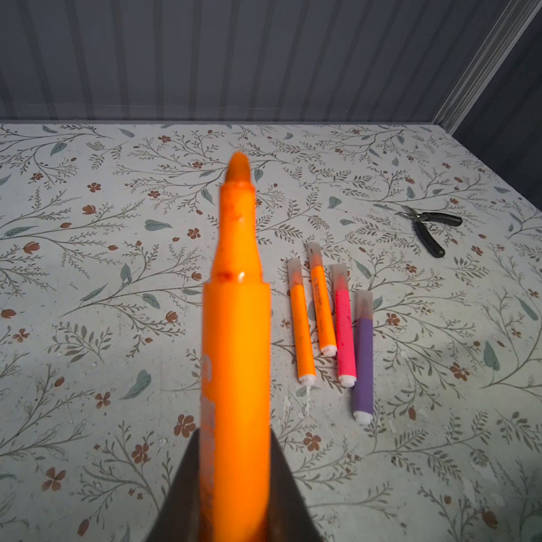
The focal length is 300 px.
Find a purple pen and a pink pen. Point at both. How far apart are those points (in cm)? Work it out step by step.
Purple pen: at (364, 394), depth ≈ 26.6 cm
Pink pen: at (340, 272), depth ≈ 34.7 cm
Difference across the image ≈ 9.9 cm
Depth difference = 34.7 - 26.6 = 8.1 cm
Total distance = √(difference across the image² + depth difference²) = √(9.9² + 8.1²) = 12.8 cm
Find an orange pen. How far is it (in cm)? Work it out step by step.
Pixel: (235, 382)
Edge pixels: (202, 346), (269, 347)
Size in the image = √((269 - 202)² + (347 - 346)²) = 67 px
Real size ≈ 1.4 cm
Depth = focal length · real size / size in the image = 300 · 1.4 / 67 = 6.3 cm
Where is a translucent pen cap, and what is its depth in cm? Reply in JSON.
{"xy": [295, 269], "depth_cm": 34.2}
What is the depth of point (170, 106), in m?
0.531
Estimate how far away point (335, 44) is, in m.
0.530
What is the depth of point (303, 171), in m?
0.481
